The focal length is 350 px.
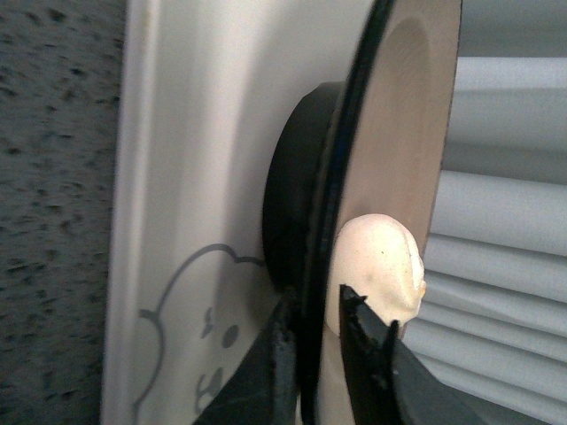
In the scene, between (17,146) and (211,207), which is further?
(211,207)

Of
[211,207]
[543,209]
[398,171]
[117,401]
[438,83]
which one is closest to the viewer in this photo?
[117,401]

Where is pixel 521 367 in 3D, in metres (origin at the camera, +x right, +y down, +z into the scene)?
(0.213, 0.135, 0.313)

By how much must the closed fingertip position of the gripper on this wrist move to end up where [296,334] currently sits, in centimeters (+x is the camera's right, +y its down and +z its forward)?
(-0.5, 0.3, -2.3)

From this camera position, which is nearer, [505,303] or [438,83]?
[438,83]

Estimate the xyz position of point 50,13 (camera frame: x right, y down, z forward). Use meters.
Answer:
(-0.045, -0.040, 0.068)

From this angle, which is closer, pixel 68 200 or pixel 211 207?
pixel 68 200

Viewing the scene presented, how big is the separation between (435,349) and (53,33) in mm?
384

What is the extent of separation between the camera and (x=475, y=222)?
327 mm

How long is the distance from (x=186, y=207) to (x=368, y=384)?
0.217 feet

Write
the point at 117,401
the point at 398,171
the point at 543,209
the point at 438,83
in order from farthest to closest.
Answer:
the point at 543,209 → the point at 398,171 → the point at 438,83 → the point at 117,401

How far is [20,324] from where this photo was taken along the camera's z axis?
2.88 inches

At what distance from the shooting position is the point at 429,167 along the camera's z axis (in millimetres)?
243

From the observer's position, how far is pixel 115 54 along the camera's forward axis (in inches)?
3.18

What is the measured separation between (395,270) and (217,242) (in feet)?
0.235

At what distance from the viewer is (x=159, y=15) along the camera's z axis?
3.16 inches

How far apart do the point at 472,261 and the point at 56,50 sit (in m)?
0.351

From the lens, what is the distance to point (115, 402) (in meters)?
0.091

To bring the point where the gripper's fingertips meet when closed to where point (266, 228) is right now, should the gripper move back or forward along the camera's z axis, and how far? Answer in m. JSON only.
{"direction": "forward", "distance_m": 0.043}

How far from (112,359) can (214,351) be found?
0.155 feet

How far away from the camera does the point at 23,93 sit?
0.218 ft

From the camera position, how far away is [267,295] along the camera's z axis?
16.1 cm

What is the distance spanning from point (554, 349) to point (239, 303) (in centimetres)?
30.4

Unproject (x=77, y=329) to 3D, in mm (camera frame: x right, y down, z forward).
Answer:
(-50, 27, 84)

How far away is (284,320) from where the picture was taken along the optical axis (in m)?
0.079

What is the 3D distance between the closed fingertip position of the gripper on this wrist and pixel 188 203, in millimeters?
44

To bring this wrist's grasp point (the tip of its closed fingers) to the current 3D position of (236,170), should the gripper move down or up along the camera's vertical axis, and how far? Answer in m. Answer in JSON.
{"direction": "up", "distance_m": 0.039}
